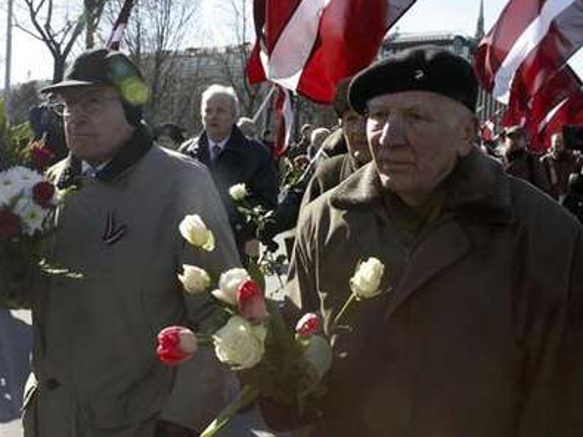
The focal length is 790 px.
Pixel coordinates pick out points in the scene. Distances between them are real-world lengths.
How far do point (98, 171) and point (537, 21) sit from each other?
13.3ft

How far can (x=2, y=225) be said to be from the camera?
7.71ft

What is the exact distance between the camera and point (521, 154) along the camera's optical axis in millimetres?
7810

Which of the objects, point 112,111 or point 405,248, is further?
point 112,111

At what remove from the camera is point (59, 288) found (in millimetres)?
2663

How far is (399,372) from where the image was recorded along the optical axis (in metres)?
2.02

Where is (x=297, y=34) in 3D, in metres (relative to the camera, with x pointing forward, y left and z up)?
(3.12, -0.02, 0.72)

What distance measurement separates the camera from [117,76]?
2672 mm

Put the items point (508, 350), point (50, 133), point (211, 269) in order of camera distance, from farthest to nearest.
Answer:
1. point (50, 133)
2. point (211, 269)
3. point (508, 350)

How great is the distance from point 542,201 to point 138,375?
137cm

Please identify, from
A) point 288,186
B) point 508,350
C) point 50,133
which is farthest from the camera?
point 50,133

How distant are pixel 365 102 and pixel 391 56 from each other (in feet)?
0.50

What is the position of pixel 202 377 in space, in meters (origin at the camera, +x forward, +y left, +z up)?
(2.49, 0.28, -0.50)

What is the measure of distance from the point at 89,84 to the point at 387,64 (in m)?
1.08

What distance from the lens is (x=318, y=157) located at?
16.3 feet

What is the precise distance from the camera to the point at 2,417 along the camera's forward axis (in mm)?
5389

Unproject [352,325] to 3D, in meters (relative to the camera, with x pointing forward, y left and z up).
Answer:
(2.08, -0.15, -0.27)

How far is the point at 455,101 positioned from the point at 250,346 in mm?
848

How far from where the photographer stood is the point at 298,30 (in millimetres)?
3104

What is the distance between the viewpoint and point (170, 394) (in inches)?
99.7

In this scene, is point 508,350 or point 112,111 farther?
point 112,111

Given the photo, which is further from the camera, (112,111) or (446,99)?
(112,111)

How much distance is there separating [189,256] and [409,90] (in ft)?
3.03
